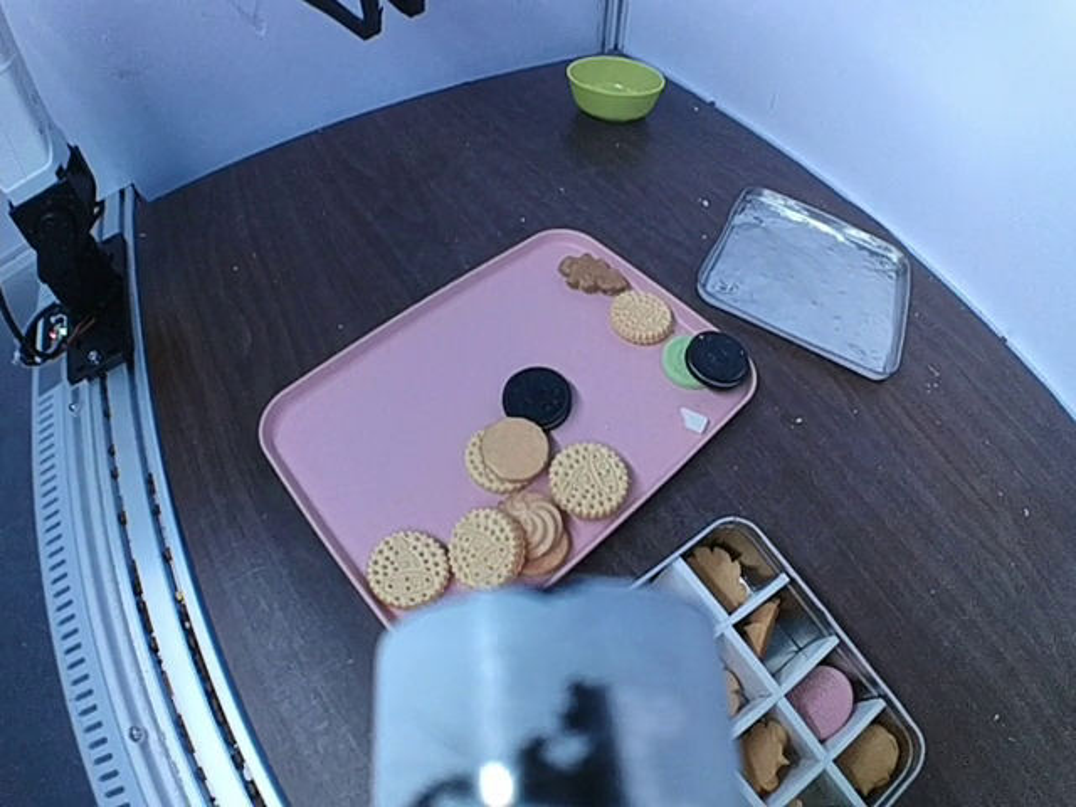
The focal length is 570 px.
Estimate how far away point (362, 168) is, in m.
0.546
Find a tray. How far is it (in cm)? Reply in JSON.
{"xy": [363, 437], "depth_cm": 36.6}
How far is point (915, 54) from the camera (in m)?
0.418
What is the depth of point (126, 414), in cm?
36.9
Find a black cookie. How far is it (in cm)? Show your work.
Position in the image: (535, 394)
Endpoints: (507, 384), (570, 408)
Apparent span = sqrt((570 - 507)^2 + (408 - 384)^2) = 67 px
True span ≈ 4.5 cm
Depth = focal length * true span / apparent span = 570 * 4.5 / 67 = 38.3 cm
